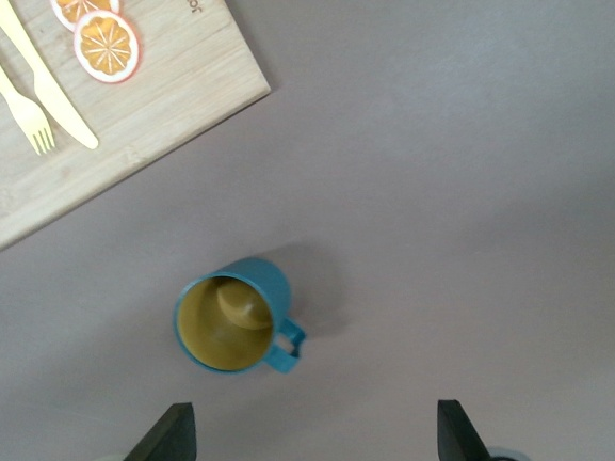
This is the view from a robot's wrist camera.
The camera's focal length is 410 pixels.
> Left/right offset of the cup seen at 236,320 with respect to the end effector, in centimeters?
left by 9.5 centimetres
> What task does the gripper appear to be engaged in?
Possibly approaching a mug to grasp it
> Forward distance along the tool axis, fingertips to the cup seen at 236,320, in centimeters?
24.9 centimetres
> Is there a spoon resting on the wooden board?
No
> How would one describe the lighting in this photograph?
Soft and somewhat dim, with faint shadows
